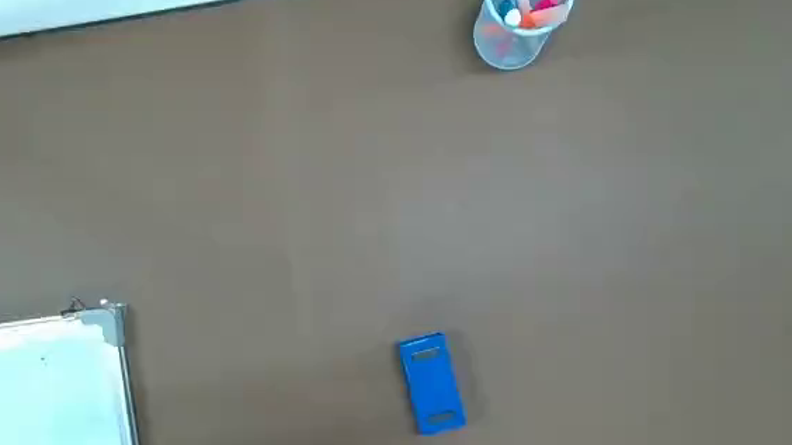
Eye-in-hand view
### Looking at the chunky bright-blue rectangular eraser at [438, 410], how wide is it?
Roughly 2 inches.

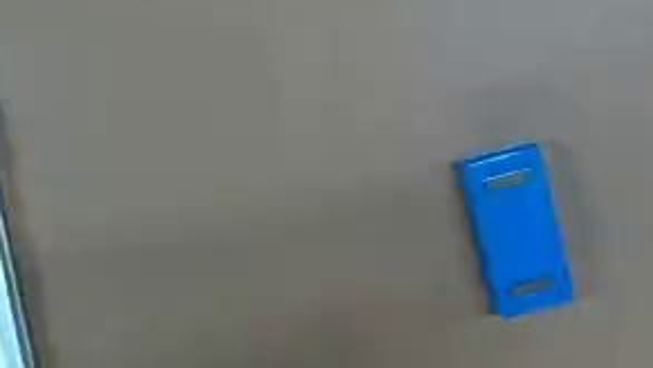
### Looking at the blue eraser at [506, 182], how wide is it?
Roughly 2 inches.

